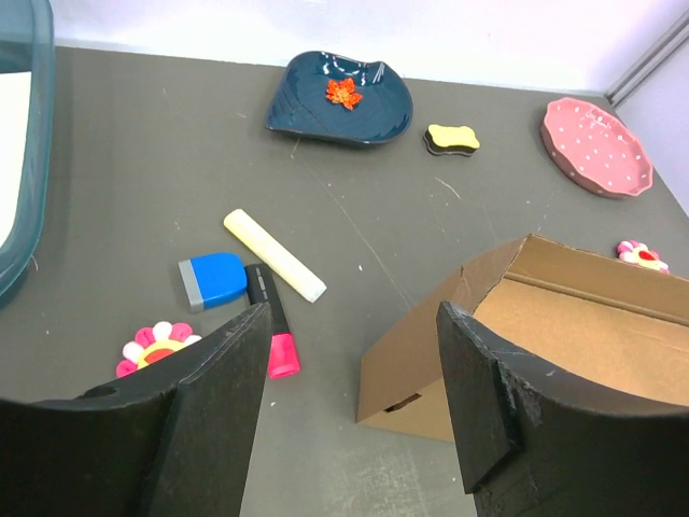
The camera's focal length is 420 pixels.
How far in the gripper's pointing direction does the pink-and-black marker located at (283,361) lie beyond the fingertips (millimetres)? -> Something like 78 mm.
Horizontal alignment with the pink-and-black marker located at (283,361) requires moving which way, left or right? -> That's left.
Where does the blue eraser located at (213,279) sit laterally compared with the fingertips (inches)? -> 4.7 in left, roughly.
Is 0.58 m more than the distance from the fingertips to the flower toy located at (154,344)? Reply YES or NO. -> YES.
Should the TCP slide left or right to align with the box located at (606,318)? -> The box located at (606,318)? right.
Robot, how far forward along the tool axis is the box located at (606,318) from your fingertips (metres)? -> Looks like 0.055 m.
